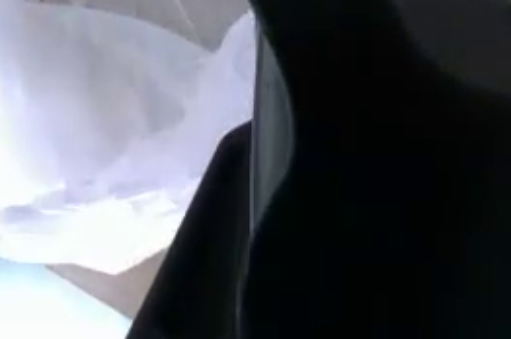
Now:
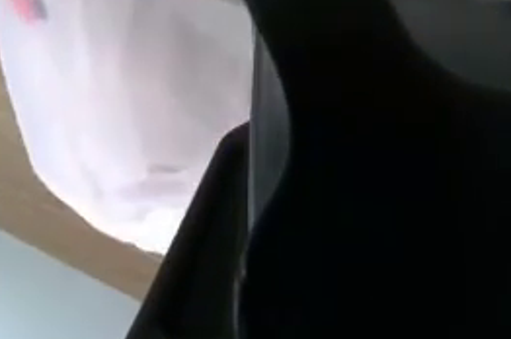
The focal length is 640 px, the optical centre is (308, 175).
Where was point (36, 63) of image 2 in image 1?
out of view
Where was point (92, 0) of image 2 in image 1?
out of view
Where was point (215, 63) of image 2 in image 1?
[106, 75]
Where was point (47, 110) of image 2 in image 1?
out of view
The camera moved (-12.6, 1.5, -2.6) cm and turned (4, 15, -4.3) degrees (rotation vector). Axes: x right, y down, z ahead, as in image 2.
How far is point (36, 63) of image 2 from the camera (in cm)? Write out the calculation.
Same point in image 1: out of view, so can't triangulate
Estimated depth ≈ 26.1 cm
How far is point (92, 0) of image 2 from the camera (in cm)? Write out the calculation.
Same point in image 1: out of view, so can't triangulate
Estimated depth ≈ 28.3 cm
